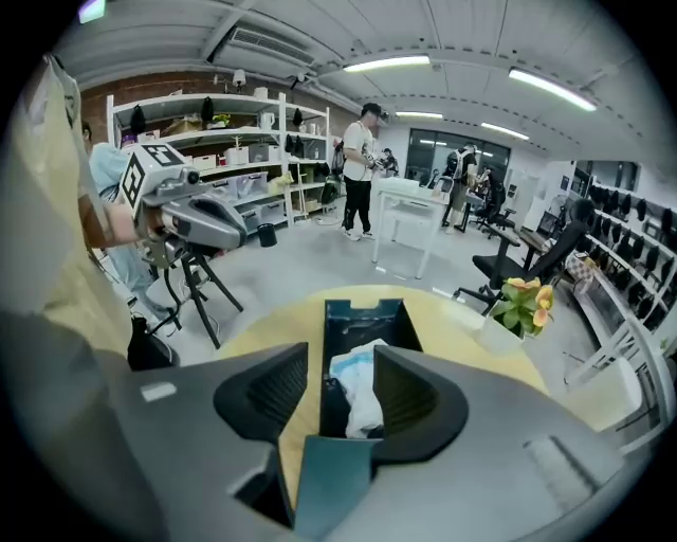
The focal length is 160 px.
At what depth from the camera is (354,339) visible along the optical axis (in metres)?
0.242

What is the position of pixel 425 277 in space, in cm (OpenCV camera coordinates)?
(87.7, 10.9, 154.3)

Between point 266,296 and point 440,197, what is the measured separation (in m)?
1.693

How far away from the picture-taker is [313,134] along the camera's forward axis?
222.3 centimetres

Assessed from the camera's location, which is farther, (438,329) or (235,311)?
(235,311)

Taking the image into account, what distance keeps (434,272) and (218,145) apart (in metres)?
3.283

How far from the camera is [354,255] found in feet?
6.062

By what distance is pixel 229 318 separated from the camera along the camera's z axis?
1.079 metres

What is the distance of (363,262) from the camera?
5.703 feet

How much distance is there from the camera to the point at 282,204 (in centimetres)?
225.5

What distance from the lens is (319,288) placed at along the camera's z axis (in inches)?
54.83

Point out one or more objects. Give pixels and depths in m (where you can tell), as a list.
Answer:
- lid [327,477]
- open box [360,317]: 0.269 m

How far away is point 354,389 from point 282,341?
13.5 cm

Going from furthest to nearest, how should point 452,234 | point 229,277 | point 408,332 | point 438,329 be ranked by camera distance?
point 452,234 > point 229,277 > point 438,329 > point 408,332

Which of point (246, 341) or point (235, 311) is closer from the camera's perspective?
point (246, 341)

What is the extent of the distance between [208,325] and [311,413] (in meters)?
0.999

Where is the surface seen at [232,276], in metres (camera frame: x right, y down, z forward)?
(-1.134, 0.098, 1.474)

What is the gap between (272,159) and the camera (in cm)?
185.7
